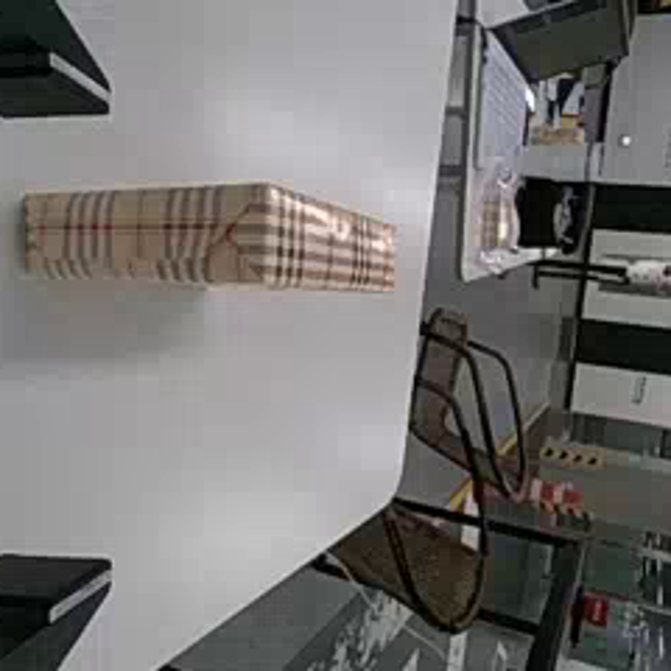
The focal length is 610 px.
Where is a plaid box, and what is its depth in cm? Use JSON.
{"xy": [247, 233], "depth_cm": 18.0}
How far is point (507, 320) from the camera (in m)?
5.82
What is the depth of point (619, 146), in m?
10.12
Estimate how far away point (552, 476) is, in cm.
807.9
